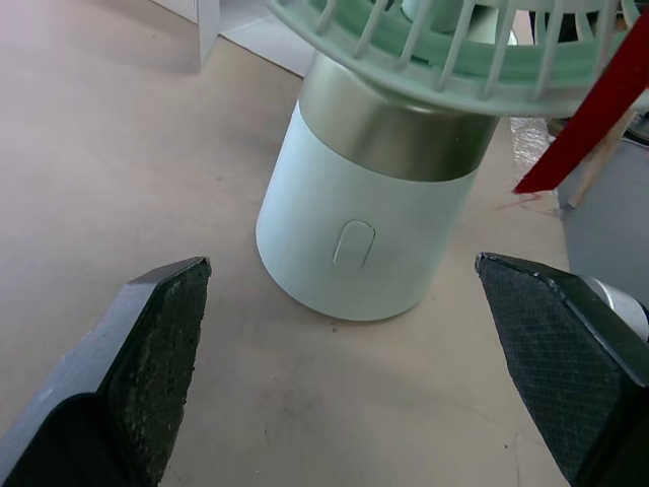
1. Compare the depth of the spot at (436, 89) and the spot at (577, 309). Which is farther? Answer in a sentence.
It's the spot at (436, 89).
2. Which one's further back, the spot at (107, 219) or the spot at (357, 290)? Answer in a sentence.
The more distant is the spot at (107, 219).
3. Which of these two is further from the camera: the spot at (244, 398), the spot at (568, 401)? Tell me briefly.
the spot at (244, 398)
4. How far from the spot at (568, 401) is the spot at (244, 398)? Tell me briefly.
Approximately 9.7 cm.
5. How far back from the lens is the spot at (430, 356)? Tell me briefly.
Roughly 14.8 cm from the viewpoint.
